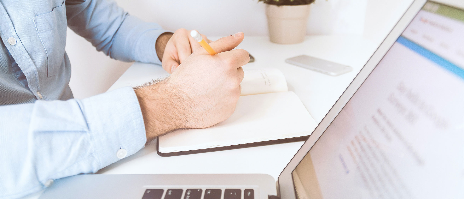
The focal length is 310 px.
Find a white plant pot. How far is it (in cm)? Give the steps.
Location: (287, 23)
Opposite edges: (268, 26), (307, 20)
Apparent span = sqrt((307 - 268)^2 + (26 - 20)^2) = 39 px
True span: about 9.5 cm
Depth = focal length * true span / apparent span = 310 * 9.5 / 39 = 75.5 cm
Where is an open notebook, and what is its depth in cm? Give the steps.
Location: (248, 120)
Opposite edges: (158, 153), (300, 100)
Apparent span = sqrt((300 - 158)^2 + (153 - 100)^2) = 152 px
True span: about 18.1 cm
Depth = focal length * true span / apparent span = 310 * 18.1 / 152 = 36.9 cm
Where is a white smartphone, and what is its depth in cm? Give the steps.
Location: (319, 65)
Opposite edges: (285, 59), (350, 70)
Apparent span = sqrt((350 - 285)^2 + (70 - 59)^2) = 66 px
True span: about 12.6 cm
Depth = focal length * true span / apparent span = 310 * 12.6 / 66 = 59.2 cm
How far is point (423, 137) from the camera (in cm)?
17.3
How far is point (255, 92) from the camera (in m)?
0.452
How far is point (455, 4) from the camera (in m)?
0.180
